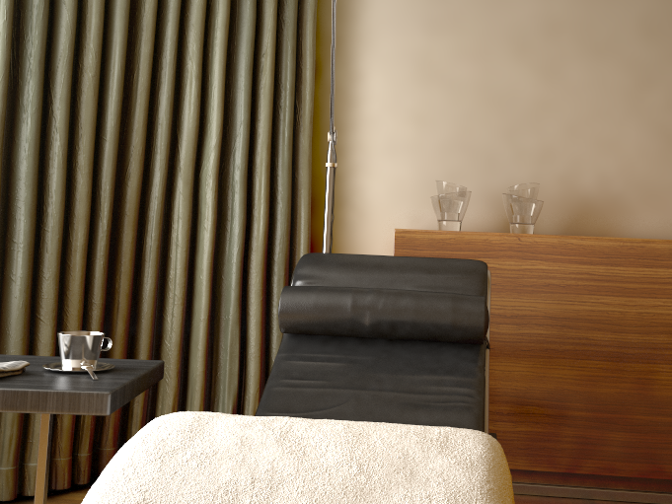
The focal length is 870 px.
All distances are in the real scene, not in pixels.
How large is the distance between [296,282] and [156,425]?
1112mm

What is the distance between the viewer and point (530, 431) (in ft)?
9.92

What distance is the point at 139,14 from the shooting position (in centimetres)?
301

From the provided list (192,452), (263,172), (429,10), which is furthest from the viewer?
(429,10)

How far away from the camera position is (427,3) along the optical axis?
3.54 m

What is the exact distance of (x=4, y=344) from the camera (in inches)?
108

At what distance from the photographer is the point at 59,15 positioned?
2815mm

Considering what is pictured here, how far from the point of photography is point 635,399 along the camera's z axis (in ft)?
9.74

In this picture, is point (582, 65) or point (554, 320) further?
point (582, 65)

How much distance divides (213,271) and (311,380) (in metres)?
1.06

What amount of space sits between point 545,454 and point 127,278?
1.55m

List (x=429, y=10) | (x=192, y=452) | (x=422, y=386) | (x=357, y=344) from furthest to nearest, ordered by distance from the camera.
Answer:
(x=429, y=10), (x=357, y=344), (x=422, y=386), (x=192, y=452)

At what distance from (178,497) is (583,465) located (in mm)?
2067

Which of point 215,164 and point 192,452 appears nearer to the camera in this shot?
point 192,452

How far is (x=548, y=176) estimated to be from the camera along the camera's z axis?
3.45 m

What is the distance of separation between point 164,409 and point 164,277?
46 centimetres

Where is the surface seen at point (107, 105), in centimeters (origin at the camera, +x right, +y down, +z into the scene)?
(-76, -49, 294)

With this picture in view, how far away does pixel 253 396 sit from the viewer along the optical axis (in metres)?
3.23

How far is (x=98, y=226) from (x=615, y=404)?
1.84 meters

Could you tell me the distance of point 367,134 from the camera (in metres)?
3.57

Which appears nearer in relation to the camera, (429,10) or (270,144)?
(270,144)

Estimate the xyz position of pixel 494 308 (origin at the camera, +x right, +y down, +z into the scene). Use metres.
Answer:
(0.56, 0.20, 3.05)

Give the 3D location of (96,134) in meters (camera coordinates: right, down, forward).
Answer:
(-0.81, -0.40, 2.98)
